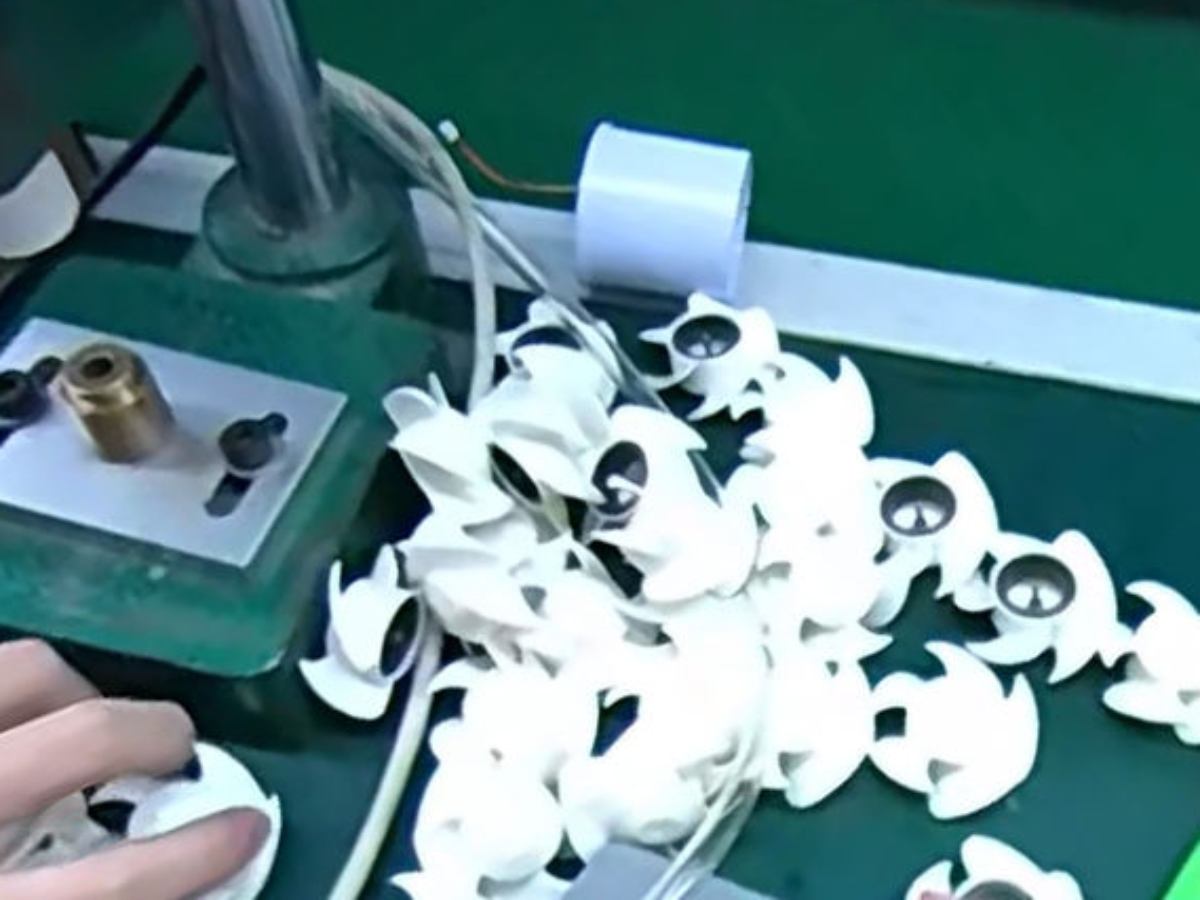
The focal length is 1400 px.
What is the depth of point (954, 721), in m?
0.378
